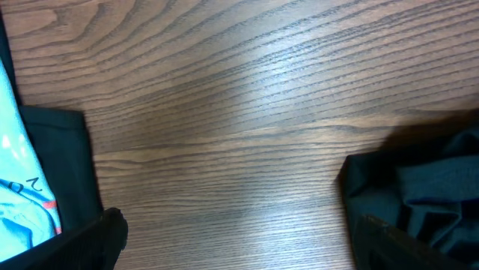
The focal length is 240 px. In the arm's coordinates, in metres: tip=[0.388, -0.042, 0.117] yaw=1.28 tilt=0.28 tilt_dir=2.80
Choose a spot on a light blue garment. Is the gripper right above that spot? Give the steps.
Light blue garment: pixel (28, 213)
Spot straight below the gripper: (237, 148)
Offset right in the picture ≈ -0.182 m
Offset up in the picture ≈ -0.055 m
Picture right, in the arm's axes = (cos(yaw), sin(yaw)) = (cos(1.28), sin(1.28)) = (0.287, 0.958)
Picture up, in the arm's axes = (-sin(yaw), cos(yaw)) = (-0.958, 0.287)
Move = offset right * picture right + offset up * picture up = -0.182 * (0.287, 0.958) + (-0.055) * (-0.958, 0.287) = (0.000, -0.190) m
Target = tip + move = (0.388, -0.042) + (0.000, -0.190) = (0.388, -0.232) m
Distance to move = sqrt(0.000^2 + (-0.190)^2) = 0.190 m
Lined up (within 0.02 m)? 0.190 >= 0.02, so no
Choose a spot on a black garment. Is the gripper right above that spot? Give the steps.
Black garment: pixel (412, 186)
Spot straight below the gripper: (237, 148)
Offset right in the picture ≈ 0.152 m
Offset up in the picture ≈ -0.029 m
Picture right, in the arm's axes = (cos(yaw), sin(yaw)) = (cos(1.28), sin(1.28)) = (0.287, 0.958)
Picture up, in the arm's axes = (-sin(yaw), cos(yaw)) = (-0.958, 0.287)
Move = offset right * picture right + offset up * picture up = 0.152 * (0.287, 0.958) + (-0.029) * (-0.958, 0.287) = (0.071, 0.137) m
Target = tip + move = (0.388, -0.042) + (0.071, 0.137) = (0.459, 0.095) m
Distance to move = sqrt(0.071^2 + 0.137^2) = 0.154 m
Lined up (within 0.02 m)? 0.154 >= 0.02, so no
